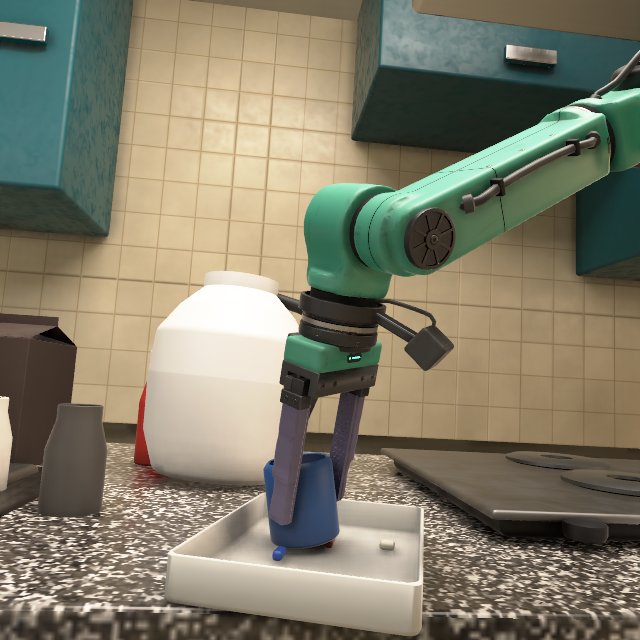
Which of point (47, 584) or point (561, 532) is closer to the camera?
point (47, 584)

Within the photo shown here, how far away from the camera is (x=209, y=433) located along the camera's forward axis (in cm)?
69.2

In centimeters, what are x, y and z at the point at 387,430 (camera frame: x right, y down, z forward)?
(21.5, 35.3, 176.9)

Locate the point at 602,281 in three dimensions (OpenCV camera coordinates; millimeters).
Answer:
(971, -132, 1904)

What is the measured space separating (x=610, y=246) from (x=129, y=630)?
5.779ft

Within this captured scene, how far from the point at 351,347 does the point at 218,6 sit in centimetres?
183.5

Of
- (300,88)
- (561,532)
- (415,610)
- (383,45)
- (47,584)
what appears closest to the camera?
(415,610)

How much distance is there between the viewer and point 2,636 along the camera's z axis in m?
0.326

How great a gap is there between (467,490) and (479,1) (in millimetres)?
930

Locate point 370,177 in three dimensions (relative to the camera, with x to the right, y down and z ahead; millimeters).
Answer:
(169, -477, 1855)

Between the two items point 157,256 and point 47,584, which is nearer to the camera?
point 47,584

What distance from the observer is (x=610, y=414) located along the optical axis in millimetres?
1855

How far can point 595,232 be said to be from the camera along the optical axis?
1.798m

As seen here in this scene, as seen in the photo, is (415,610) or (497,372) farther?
(497,372)

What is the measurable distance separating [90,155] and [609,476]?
1.436 metres

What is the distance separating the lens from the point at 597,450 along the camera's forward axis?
6.709ft

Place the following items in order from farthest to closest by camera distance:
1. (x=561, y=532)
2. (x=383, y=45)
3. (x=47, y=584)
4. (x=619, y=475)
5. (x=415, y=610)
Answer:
(x=383, y=45), (x=619, y=475), (x=561, y=532), (x=47, y=584), (x=415, y=610)

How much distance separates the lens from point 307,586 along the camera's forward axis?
32.9cm

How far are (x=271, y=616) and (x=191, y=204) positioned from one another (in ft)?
5.235

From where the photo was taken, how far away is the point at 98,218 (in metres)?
1.624

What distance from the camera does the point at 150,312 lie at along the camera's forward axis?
1729mm

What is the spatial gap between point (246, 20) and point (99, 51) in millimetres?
564

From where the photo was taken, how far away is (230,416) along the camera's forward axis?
696mm
